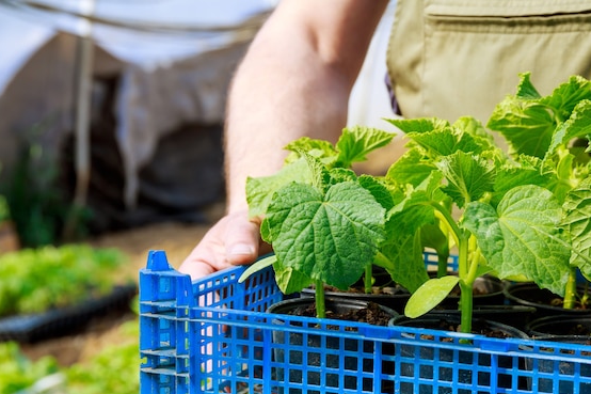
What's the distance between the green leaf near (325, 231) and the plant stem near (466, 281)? approximately 12.6 centimeters
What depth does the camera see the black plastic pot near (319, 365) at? approximately 98.6 centimeters
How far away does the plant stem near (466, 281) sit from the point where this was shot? approximately 95.5 centimeters
